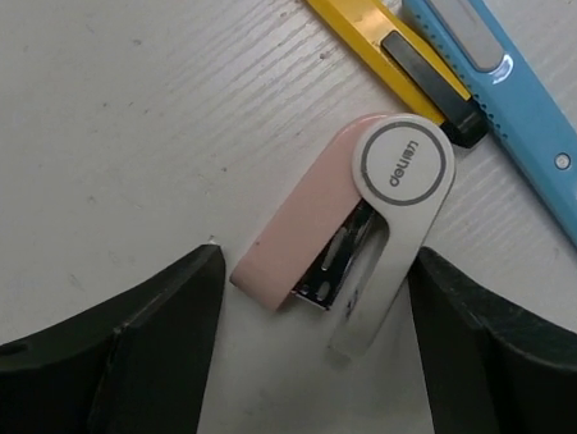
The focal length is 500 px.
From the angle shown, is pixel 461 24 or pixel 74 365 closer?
pixel 74 365

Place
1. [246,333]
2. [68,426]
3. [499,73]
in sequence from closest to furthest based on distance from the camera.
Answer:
[68,426] → [499,73] → [246,333]

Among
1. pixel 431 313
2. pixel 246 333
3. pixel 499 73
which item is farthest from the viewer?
pixel 246 333

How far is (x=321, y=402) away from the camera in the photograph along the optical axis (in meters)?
0.155

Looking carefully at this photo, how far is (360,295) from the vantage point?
0.452ft

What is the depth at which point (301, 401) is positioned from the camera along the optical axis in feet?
0.511

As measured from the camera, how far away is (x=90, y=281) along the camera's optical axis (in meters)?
0.159

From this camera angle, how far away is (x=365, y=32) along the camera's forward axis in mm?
139

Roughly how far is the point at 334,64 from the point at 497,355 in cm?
10.4

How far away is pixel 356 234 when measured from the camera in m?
0.141

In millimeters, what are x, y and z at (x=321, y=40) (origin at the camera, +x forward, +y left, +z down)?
(148, -10, -53)

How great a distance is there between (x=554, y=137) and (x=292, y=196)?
76 mm

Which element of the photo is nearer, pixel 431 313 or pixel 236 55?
pixel 431 313

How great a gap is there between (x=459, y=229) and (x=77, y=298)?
0.390 ft

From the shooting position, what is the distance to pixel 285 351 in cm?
15.5

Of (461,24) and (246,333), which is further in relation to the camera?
(246,333)

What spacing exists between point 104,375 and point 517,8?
5.67 inches

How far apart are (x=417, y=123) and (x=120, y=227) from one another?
0.308 feet

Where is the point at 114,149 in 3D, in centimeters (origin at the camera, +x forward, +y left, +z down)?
(15.6, 5.3, -2.1)

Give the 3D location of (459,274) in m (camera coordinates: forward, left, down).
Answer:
(0.113, -0.040, 0.013)

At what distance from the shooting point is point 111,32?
154mm

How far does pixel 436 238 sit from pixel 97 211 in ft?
0.340

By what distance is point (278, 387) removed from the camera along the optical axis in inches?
6.14
